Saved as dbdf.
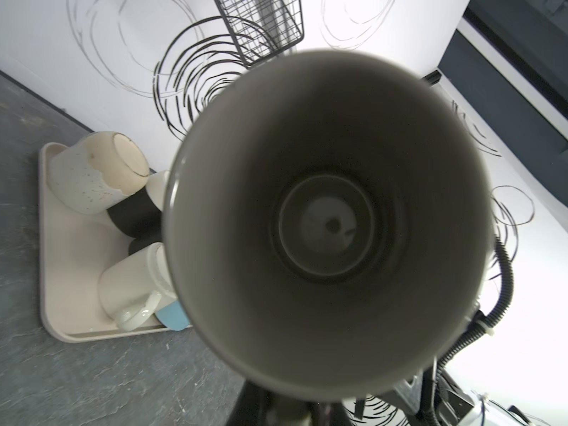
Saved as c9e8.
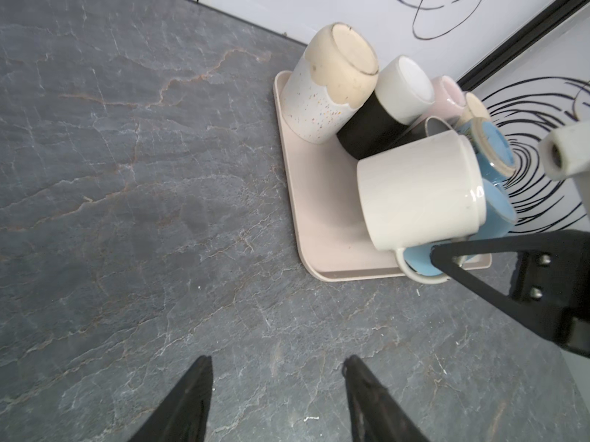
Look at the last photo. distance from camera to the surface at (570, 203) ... 511 millimetres
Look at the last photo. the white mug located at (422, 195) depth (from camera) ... 195 millimetres
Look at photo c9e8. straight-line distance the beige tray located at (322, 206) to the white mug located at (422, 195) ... 123 millimetres
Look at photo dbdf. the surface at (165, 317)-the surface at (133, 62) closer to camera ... the surface at (165, 317)
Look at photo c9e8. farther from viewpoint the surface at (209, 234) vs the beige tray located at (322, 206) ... the beige tray located at (322, 206)
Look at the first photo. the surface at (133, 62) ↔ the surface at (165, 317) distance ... 422 millimetres
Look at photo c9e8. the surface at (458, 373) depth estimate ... 322 millimetres
